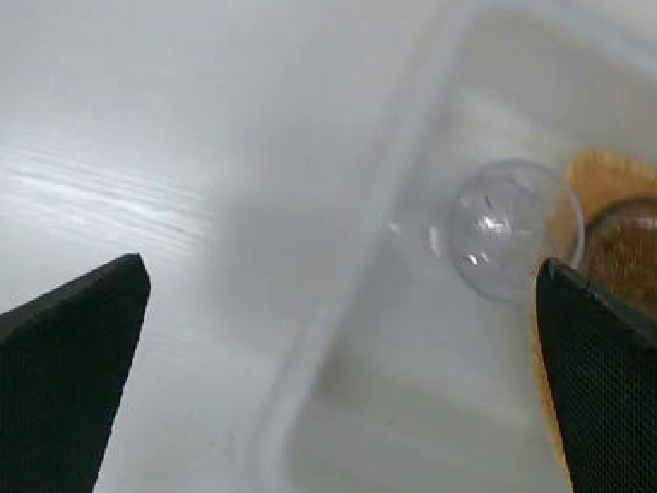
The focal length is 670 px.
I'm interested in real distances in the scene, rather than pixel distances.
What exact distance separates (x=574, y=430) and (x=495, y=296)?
1.210 ft

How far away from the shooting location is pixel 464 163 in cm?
47.5

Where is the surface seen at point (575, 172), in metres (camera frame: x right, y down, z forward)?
(0.171, -0.051, 0.454)

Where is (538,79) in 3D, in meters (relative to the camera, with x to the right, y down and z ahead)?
(0.134, -0.107, 0.417)

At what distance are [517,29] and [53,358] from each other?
1.100ft

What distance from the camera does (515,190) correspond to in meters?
0.48

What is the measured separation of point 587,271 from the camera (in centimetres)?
46.3

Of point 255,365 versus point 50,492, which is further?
point 255,365

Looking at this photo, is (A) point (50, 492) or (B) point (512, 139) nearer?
(A) point (50, 492)

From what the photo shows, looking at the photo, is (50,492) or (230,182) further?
(230,182)

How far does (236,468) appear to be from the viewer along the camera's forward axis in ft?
1.54

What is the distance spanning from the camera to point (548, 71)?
403 mm

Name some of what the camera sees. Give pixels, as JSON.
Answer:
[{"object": "bin", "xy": [399, 141]}]

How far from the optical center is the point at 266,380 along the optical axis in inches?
18.50

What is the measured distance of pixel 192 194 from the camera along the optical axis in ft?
1.50

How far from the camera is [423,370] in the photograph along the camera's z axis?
18.87 inches

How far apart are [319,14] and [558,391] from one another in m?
0.39

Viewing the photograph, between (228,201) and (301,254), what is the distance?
62mm
